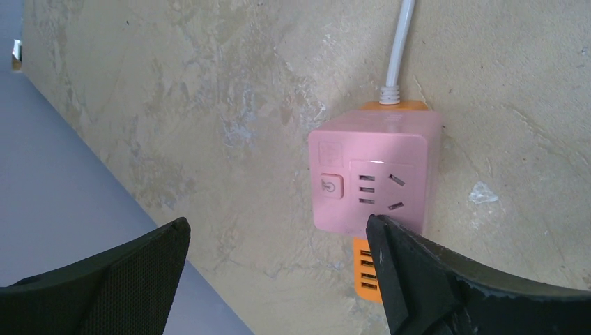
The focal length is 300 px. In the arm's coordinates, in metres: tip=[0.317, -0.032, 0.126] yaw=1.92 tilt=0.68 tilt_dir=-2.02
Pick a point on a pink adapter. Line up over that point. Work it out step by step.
Pink adapter: pixel (374, 146)
Spot straight below the gripper: (306, 199)
Gap right in the picture ~ 0.035 m
Gap up in the picture ~ 0.036 m
Picture right, in the arm's axes = (cos(yaw), sin(yaw)) = (cos(1.92), sin(1.92)) = (-0.342, 0.940)
Picture up, in the arm's axes = (-sin(yaw), cos(yaw)) = (-0.940, -0.342)
Move = gap right * picture right + gap up * picture up = 0.035 * (-0.342, 0.940) + 0.036 * (-0.940, -0.342) = (-0.046, 0.021) m
Target = tip + move = (0.317, -0.032) + (-0.046, 0.021) = (0.271, -0.011) m
Distance to move = sqrt((-0.046)**2 + 0.021**2) = 0.051 m
Lined up to begin with (within 0.02 m)? 0.051 >= 0.02, so no
